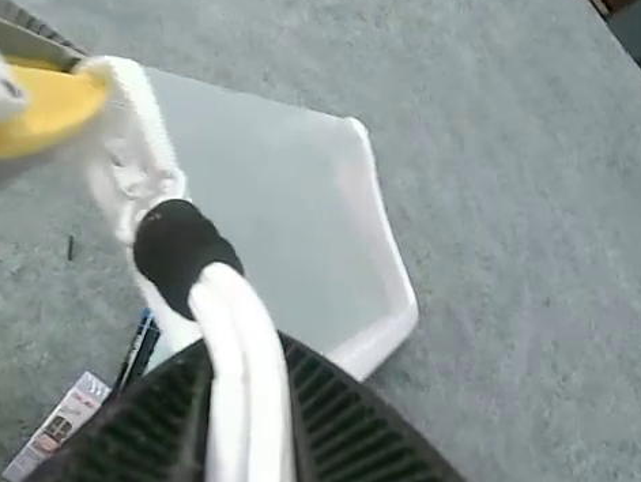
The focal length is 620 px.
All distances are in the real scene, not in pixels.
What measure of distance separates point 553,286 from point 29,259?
0.995 ft

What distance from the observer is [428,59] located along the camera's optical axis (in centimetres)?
40.2

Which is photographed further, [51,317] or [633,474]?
[633,474]

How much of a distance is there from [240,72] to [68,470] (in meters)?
0.305

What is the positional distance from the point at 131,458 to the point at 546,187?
14.40 inches

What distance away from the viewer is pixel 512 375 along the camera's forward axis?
0.369m

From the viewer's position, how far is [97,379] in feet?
0.957

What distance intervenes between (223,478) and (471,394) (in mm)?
278

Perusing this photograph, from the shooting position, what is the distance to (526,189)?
402 mm

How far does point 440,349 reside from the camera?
359 millimetres

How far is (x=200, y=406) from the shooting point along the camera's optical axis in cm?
10.8

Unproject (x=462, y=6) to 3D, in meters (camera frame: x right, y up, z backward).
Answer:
(0.093, 0.155, -0.419)

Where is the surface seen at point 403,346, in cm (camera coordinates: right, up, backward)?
(4.7, -6.0, -35.3)

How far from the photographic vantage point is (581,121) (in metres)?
0.426

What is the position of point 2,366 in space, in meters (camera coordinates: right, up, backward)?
(-0.153, -0.061, -0.292)

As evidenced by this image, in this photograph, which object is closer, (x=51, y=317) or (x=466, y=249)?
(x=51, y=317)

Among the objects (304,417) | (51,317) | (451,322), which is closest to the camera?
(304,417)

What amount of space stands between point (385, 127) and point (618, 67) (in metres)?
0.186

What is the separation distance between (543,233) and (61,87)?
1.049 feet

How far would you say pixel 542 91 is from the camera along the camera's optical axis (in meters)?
0.422

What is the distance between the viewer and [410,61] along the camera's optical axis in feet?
1.306

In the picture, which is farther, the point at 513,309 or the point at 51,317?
the point at 513,309

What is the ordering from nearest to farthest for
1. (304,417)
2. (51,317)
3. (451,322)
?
(304,417)
(51,317)
(451,322)
